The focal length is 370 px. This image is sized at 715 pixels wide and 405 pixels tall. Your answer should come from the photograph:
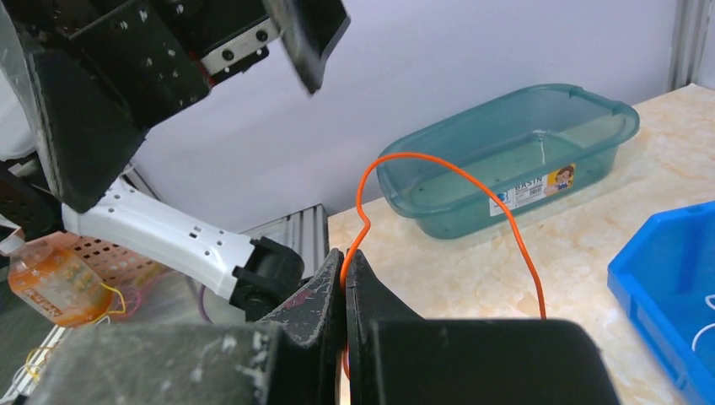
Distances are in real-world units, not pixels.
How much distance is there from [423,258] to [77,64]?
46.4 centimetres

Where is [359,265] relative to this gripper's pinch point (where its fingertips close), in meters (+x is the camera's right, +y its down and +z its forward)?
(0.005, 0.000, -0.028)

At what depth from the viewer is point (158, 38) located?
17.0 centimetres

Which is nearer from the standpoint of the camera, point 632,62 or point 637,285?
point 637,285

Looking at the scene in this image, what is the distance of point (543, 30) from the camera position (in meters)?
0.620

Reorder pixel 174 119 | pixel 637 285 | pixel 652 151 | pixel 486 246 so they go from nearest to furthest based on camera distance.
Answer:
pixel 637 285 → pixel 486 246 → pixel 652 151 → pixel 174 119

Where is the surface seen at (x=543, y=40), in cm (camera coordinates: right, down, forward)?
(32.3, -28.6, 62.9)

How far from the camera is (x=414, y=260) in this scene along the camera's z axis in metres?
0.546

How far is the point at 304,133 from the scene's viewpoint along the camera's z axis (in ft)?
2.216

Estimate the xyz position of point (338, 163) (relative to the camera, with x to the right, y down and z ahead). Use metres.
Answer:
(-0.038, -0.082, 0.715)

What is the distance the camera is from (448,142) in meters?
0.686

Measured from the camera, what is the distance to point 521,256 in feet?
1.579

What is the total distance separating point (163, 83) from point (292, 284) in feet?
0.964

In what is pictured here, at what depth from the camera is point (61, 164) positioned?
0.129m

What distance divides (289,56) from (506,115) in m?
0.650

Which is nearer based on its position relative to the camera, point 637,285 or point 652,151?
point 637,285

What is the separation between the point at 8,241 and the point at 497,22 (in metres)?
0.913

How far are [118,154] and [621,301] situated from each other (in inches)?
17.06

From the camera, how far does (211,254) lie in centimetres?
40.4

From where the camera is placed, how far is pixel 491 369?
0.031m

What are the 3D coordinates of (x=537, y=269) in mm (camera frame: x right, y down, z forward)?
(226, 81, 456)

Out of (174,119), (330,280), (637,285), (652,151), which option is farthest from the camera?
(174,119)

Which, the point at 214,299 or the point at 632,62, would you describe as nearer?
the point at 214,299

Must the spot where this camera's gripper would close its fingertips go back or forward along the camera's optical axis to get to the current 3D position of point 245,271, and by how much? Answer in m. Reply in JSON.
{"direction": "forward", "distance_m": 0.255}

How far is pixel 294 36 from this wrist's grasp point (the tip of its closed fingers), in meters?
0.083

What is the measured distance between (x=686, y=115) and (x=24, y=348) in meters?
3.025

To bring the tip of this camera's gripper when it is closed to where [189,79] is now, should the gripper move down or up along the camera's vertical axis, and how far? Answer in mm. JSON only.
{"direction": "up", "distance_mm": 84}
